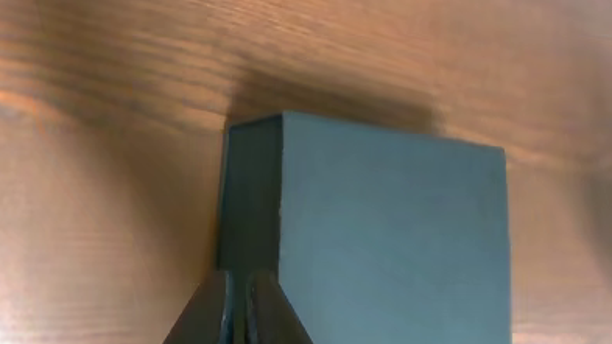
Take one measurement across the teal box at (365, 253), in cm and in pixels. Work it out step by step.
True size ~ 21.4 cm
Edges: (218, 253), (508, 253)
Apparent size = 508 - 218 = 290 px
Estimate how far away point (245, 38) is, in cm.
39.7
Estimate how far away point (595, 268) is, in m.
0.560
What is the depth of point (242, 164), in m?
0.349
